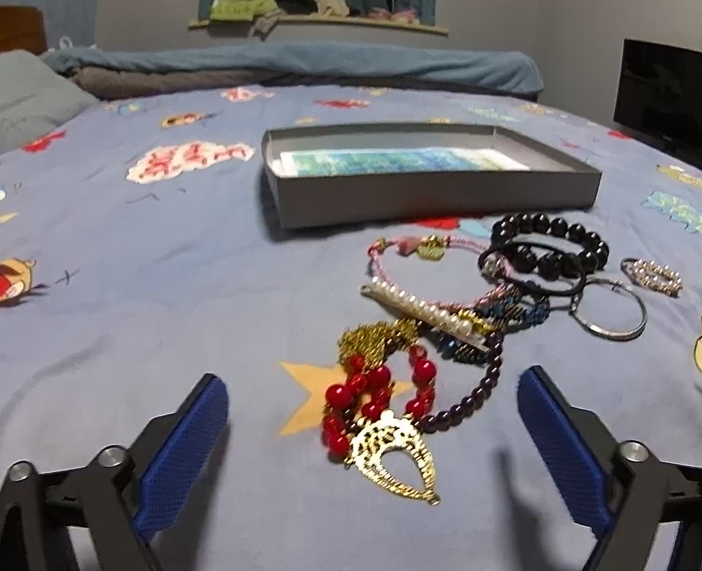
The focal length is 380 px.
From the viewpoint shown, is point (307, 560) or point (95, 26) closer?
point (307, 560)

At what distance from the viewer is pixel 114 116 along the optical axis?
2.191 feet

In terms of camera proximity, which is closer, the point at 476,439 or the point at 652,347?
the point at 476,439

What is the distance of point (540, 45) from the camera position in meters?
2.004

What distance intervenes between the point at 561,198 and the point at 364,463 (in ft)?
0.918

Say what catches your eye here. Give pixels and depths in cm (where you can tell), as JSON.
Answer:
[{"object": "pearl-lined clip", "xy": [424, 305], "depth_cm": 16.9}, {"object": "thin silver bangle", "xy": [612, 312]}, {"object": "flat gold filigree pendant", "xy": [396, 450], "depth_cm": 12.2}, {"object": "red bead necklace", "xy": [374, 395]}, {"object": "bedspread", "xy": [128, 308], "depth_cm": 17.4}]

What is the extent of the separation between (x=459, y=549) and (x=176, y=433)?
0.086 metres

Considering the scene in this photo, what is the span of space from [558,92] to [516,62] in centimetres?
117.8

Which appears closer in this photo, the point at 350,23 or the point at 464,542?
the point at 464,542

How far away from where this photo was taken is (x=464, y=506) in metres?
0.103

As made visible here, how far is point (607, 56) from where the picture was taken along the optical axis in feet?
4.768

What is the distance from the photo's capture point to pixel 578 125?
766mm

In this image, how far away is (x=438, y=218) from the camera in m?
0.266

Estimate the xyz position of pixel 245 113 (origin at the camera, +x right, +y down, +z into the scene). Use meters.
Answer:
(-0.209, -0.329, 0.662)

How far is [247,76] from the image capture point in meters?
1.031

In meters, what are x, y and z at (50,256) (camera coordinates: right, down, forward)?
(-0.227, -0.019, 0.218)

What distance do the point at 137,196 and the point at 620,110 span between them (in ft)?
6.331

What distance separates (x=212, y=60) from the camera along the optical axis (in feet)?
3.258
